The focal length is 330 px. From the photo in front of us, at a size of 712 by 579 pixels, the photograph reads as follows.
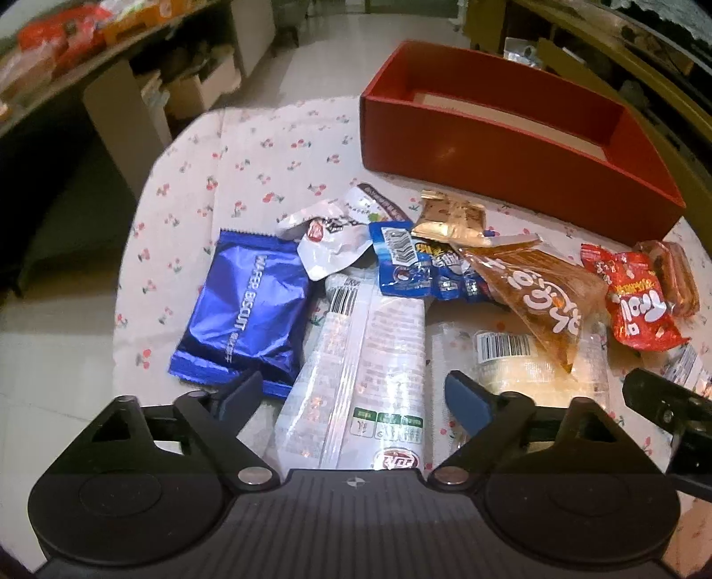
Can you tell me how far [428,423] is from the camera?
0.541ft

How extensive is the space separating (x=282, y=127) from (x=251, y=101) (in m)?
0.847

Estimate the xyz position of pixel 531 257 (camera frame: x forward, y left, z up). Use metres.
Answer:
(0.163, -0.095, 0.024)

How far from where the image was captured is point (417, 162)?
0.775 ft

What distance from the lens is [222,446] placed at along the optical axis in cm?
6.8

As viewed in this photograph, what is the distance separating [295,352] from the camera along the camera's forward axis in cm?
17.8

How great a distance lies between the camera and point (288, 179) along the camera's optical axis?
10.25 inches

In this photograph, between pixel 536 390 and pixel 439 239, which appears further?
pixel 439 239

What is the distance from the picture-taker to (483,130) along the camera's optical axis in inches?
7.68

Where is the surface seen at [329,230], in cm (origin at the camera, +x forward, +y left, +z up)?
(20.6, 1.8, 4.5)

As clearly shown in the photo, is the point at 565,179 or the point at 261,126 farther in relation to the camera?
the point at 261,126

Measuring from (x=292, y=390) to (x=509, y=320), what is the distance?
0.136 meters

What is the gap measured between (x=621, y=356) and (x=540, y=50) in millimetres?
809

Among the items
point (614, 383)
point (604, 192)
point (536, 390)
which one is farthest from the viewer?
point (604, 192)

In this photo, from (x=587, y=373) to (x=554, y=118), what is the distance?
33.7cm

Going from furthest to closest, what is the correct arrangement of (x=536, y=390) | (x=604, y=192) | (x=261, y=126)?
(x=261, y=126)
(x=604, y=192)
(x=536, y=390)

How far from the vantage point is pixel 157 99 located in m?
0.450

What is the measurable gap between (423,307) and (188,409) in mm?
129

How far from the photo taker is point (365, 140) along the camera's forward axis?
9.21 inches

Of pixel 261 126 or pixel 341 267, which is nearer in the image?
pixel 341 267

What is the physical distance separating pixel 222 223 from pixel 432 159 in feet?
0.547

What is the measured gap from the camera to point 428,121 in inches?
7.98

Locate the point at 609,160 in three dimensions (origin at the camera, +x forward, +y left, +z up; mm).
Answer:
(290, -307, 170)
